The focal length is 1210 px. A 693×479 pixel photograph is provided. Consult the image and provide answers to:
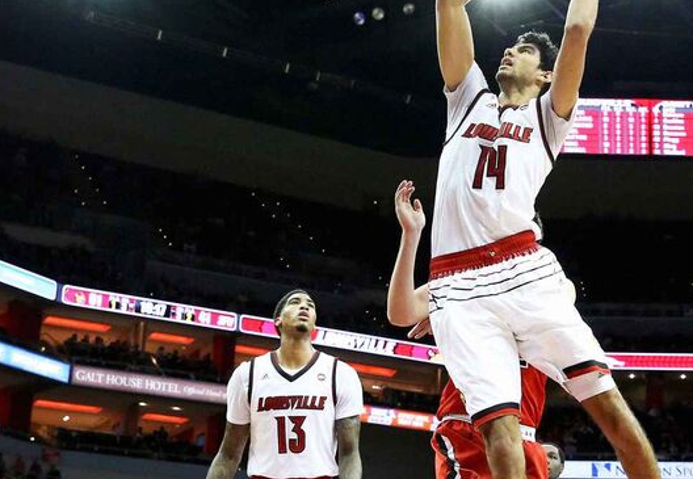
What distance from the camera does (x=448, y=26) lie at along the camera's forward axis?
181 inches

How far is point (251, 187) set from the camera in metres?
36.4

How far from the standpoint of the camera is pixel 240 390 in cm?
627

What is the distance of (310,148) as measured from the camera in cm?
3720

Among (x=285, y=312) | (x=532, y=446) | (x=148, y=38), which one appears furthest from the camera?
(x=148, y=38)

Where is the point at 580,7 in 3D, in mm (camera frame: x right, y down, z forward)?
(870, -861, 4478)

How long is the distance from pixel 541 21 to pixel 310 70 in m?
6.36

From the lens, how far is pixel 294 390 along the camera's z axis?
20.4 ft

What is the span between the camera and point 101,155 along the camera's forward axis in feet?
114

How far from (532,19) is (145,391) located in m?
13.5

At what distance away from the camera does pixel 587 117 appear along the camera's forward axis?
3487 centimetres

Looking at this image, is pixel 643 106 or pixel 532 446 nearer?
pixel 532 446

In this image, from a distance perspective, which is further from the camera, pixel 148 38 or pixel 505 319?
pixel 148 38

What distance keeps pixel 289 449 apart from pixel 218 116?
3067 centimetres

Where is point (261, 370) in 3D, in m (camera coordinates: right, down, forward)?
(-0.43, 0.68, 6.27)

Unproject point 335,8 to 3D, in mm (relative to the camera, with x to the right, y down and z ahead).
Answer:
(-221, -5342, 28590)

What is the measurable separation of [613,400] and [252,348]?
30.9 metres

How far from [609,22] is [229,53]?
33.2ft

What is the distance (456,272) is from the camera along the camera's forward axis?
4.40 meters

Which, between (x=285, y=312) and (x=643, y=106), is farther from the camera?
(x=643, y=106)

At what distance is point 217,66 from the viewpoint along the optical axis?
112 ft

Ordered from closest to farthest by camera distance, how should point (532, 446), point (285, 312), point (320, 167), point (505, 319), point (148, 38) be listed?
1. point (505, 319)
2. point (532, 446)
3. point (285, 312)
4. point (148, 38)
5. point (320, 167)

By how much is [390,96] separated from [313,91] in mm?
2645
